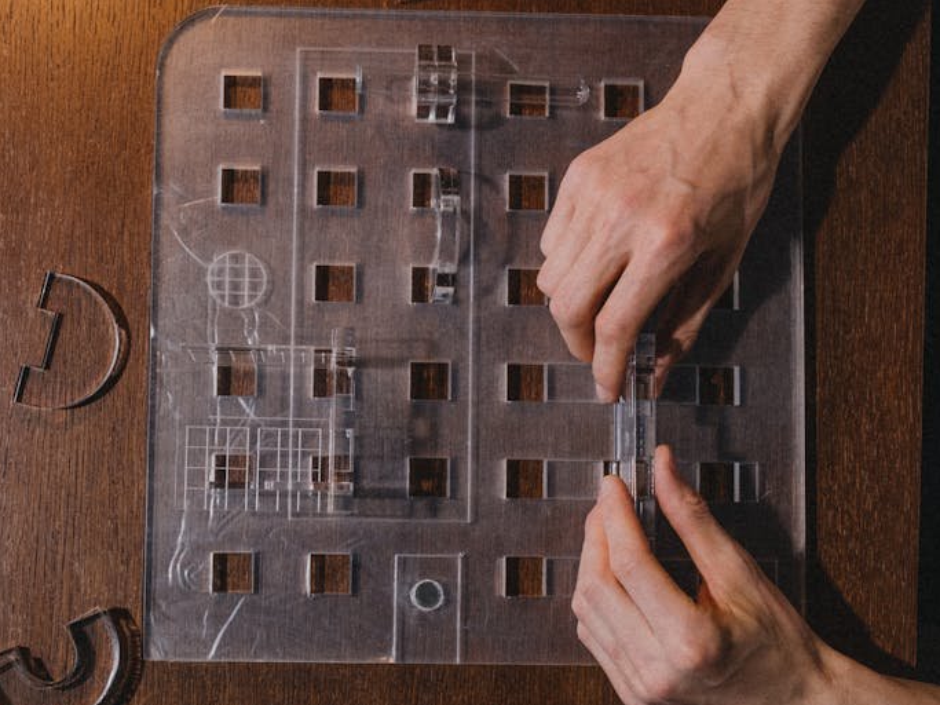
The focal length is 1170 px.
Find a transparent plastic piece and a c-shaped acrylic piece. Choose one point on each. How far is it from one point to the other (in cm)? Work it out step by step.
Transparent plastic piece: at (419, 342), depth ~ 69.1 cm
C-shaped acrylic piece: at (72, 687), depth ~ 67.9 cm
Difference across the image ~ 28.5 cm
Depth difference = 69.1 - 67.9 = 1.2 cm
Distance = sqrt(difference across the image**2 + depth difference**2) = sqrt(28.5**2 + 1.2**2) = 28.5 cm
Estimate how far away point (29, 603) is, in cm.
68.5
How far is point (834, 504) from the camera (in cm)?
68.7
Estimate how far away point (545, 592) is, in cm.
69.3
